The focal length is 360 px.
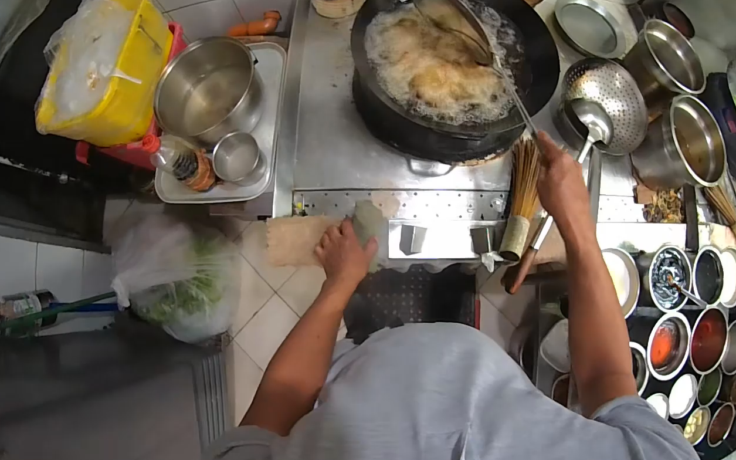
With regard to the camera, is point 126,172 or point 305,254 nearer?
point 305,254

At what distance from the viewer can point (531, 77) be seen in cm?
67.4

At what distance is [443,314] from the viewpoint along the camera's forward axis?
138.2 cm

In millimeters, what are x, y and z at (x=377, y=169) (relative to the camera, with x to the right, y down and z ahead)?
(22, -137, 809)

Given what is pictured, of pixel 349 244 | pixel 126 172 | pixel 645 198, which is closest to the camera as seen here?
pixel 349 244

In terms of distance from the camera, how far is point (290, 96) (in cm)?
82.4

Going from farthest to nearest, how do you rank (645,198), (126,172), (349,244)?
(126,172), (645,198), (349,244)

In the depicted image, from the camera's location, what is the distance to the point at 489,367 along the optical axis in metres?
0.357

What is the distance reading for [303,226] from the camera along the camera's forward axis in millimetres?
759

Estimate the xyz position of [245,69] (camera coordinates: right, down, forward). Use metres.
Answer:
(-0.330, -0.424, 0.853)

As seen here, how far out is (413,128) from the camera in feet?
2.301

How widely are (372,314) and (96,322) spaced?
1.198 metres

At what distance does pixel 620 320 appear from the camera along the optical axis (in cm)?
37.4

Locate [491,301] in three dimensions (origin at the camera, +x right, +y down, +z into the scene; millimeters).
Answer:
(519, 301, 1439)

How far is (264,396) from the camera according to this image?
425 mm

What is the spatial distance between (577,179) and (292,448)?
17.61 inches

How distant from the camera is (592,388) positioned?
38.1 centimetres

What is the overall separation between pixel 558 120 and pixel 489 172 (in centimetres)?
24.2

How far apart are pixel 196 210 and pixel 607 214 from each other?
1.496 metres

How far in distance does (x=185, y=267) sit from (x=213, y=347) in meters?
0.387

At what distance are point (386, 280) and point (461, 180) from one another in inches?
28.35

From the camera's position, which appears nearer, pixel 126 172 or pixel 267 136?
pixel 267 136
